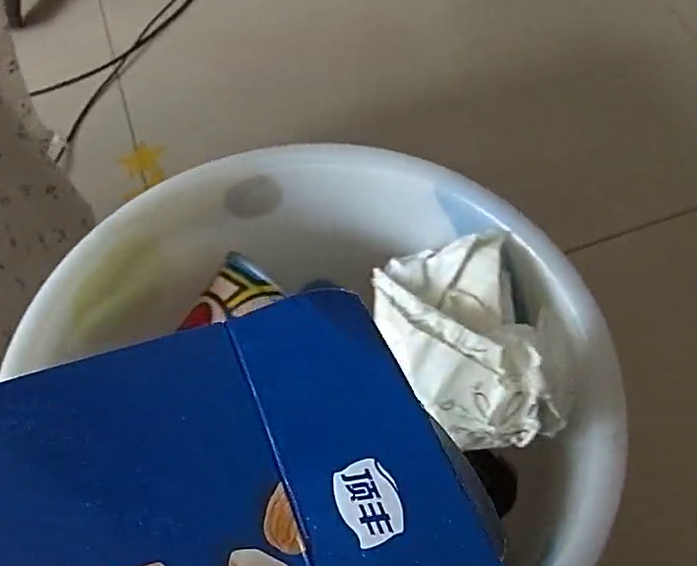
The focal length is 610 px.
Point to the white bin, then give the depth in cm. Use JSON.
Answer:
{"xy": [578, 318], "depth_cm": 21.4}

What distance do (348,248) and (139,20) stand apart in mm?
646

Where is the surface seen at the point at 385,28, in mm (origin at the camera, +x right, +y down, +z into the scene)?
(46, -280, 747)

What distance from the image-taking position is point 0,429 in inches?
4.24

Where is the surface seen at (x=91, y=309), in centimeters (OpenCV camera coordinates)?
(-8.8, 0.8, 23.4)

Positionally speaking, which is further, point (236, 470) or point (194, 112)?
point (194, 112)

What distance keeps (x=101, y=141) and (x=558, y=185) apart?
0.45 meters

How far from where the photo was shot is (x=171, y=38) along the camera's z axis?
764 mm

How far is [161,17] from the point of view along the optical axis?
2.584 feet

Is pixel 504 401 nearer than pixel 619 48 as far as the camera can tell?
Yes

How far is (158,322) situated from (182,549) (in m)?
0.17

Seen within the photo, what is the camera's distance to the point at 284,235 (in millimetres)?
267

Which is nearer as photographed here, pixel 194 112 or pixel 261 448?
pixel 261 448

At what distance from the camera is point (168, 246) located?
250 millimetres

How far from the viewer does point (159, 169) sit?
661 mm

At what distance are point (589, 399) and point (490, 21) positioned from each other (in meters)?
0.64

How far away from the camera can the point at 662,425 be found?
0.51 meters

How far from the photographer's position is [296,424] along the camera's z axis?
4.40 inches
